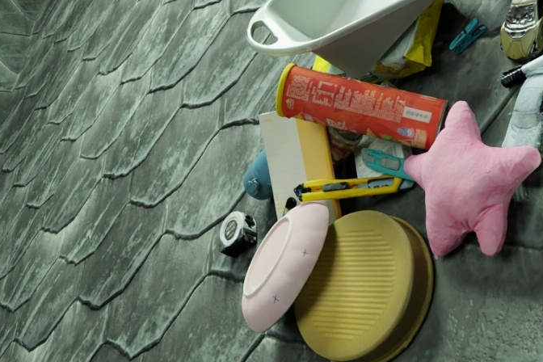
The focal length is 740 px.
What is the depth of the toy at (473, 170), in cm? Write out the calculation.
Opposite edges: (509, 147), (436, 258)
Physical size parallel to the image plane: about 15.3 cm
Apparent size = sqrt((509 - 436)^2 + (258 - 147)^2) = 133 px
Depth = focal length * physical size / apparent size = 740 * 15.3 / 133 = 85.1 cm
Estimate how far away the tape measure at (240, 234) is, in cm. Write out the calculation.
Opposite edges: (234, 211), (234, 257)
Physical size parallel to the image plane: about 7.6 cm
Apparent size = 257 - 211 = 46 px
Depth = focal length * physical size / apparent size = 740 * 7.6 / 46 = 122.3 cm
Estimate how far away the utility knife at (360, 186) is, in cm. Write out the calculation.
Opposite edges: (294, 192), (412, 183)
Physical size parallel to the image plane: about 15.8 cm
Apparent size = sqrt((412 - 294)^2 + (192 - 183)^2) = 118 px
Depth = focal length * physical size / apparent size = 740 * 15.8 / 118 = 99.1 cm
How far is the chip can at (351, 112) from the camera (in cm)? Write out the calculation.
Opposite edges: (277, 87), (442, 125)
Physical size parallel to the image plane: about 21.8 cm
Apparent size = sqrt((442 - 277)^2 + (125 - 87)^2) = 169 px
Depth = focal length * physical size / apparent size = 740 * 21.8 / 169 = 95.5 cm
